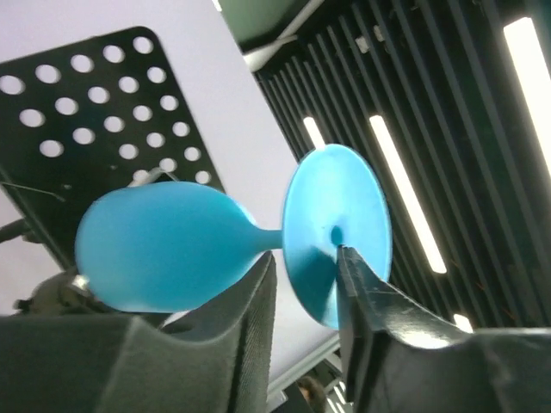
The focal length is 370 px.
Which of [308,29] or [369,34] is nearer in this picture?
[369,34]

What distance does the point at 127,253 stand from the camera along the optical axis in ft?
0.65

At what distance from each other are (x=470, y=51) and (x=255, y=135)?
1.16m

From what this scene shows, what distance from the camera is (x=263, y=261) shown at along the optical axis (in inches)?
4.97

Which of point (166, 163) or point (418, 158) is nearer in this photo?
point (166, 163)

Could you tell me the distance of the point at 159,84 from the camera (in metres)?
0.57

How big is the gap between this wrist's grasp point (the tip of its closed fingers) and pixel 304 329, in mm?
845

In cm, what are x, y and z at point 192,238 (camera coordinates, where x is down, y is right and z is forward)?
(1.5, -3.9, 18.2)

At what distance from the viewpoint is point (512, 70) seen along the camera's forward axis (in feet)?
4.55

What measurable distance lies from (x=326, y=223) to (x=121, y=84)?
501 millimetres

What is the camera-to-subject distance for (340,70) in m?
2.47

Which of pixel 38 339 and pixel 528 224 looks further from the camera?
pixel 528 224

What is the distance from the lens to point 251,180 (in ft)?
2.91

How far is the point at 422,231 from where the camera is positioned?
251.1 cm

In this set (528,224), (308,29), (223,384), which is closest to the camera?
(223,384)

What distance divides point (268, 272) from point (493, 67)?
5.805 ft

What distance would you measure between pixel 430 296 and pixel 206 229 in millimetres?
3009

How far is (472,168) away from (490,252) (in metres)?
0.50

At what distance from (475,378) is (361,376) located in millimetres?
53

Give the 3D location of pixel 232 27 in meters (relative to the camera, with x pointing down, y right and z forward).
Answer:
(-1.085, -0.259, 2.282)

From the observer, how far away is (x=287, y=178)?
0.91 metres

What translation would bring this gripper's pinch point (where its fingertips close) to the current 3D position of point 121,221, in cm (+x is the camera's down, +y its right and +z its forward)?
(-1.1, -9.5, 5.6)

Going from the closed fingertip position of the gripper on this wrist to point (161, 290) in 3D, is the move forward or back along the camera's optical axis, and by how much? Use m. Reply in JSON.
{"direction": "forward", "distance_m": 0.043}

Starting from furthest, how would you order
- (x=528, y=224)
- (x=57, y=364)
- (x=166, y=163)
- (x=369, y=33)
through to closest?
1. (x=369, y=33)
2. (x=528, y=224)
3. (x=166, y=163)
4. (x=57, y=364)

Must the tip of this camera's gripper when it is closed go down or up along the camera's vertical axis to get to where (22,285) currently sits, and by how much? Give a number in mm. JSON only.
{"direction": "down", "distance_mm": 135}

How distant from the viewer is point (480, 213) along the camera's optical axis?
190.2cm

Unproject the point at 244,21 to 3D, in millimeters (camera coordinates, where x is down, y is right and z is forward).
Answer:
(-1103, -183, 2227)
